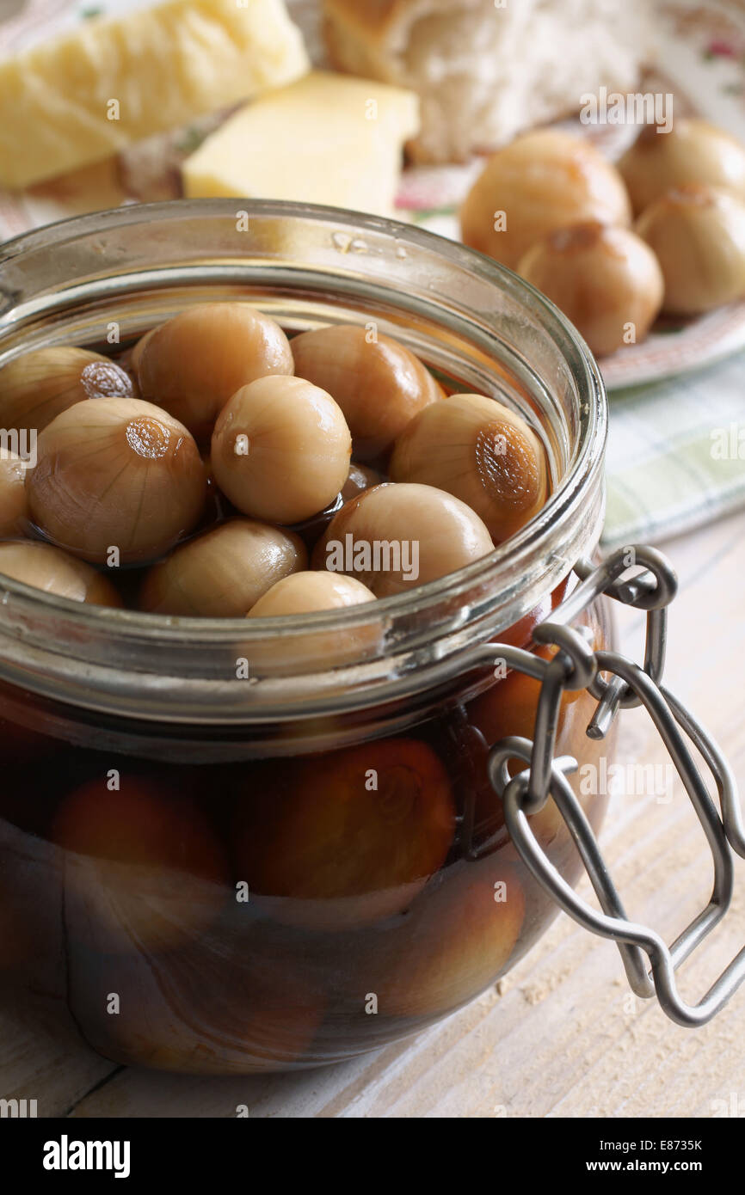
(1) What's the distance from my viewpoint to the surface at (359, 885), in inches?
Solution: 9.5
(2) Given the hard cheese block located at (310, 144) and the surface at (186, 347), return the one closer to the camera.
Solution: surface at (186, 347)
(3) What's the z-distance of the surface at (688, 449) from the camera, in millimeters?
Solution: 394
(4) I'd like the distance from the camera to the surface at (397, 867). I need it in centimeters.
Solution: 24.1
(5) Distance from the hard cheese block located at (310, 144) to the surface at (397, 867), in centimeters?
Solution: 27.1
